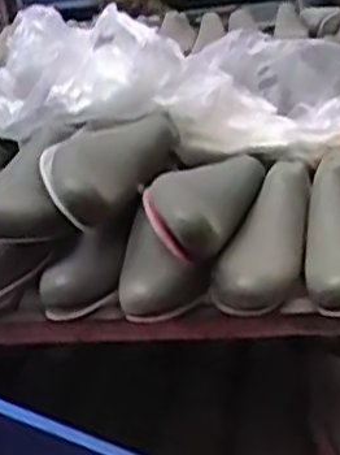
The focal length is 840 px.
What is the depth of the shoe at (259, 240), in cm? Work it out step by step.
Edge pixels: (306, 166), (223, 311)
True span across the line of sight ~ 17.1 cm
Apparent span = sqrt((306 - 223)**2 + (311 - 166)**2) = 167 px
Depth = focal length * true span / apparent span = 840 * 17.1 / 167 = 86.0 cm
